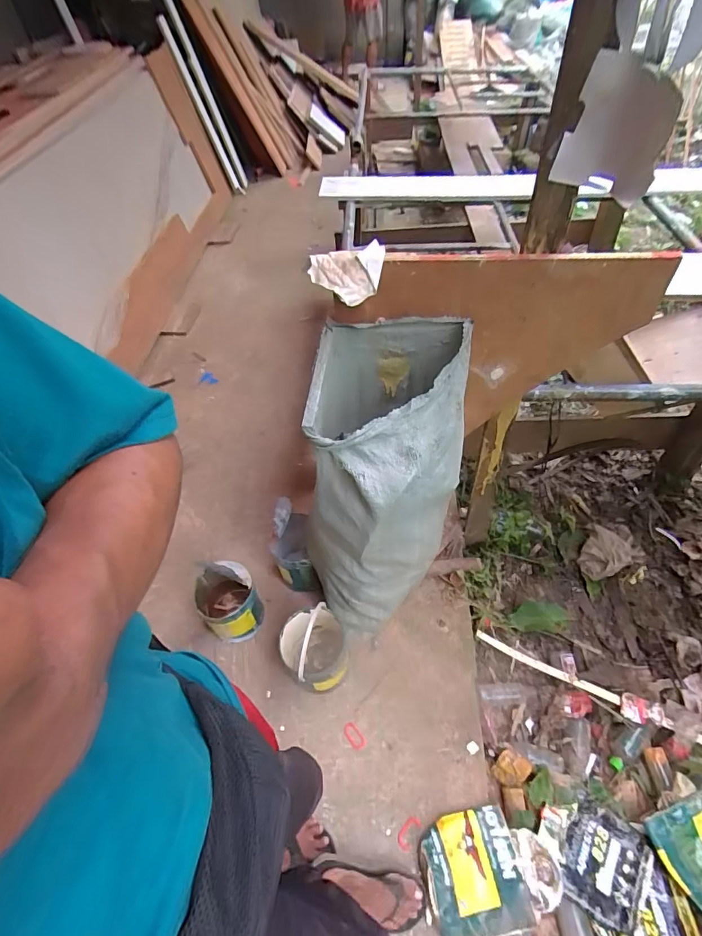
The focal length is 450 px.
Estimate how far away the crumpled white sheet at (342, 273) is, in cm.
83.6
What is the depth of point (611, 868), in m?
1.077
